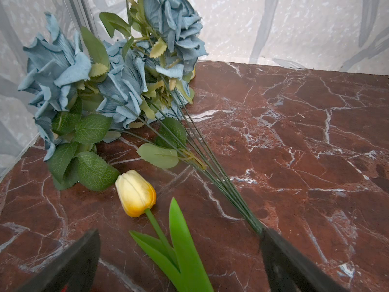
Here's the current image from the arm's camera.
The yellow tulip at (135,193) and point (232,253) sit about 10cm from each other.
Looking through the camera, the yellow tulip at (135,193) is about 15cm away.
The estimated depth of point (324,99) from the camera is 33cm.
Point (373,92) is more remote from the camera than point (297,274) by 28cm.
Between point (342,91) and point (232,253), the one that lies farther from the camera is point (342,91).
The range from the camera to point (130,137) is 23cm.
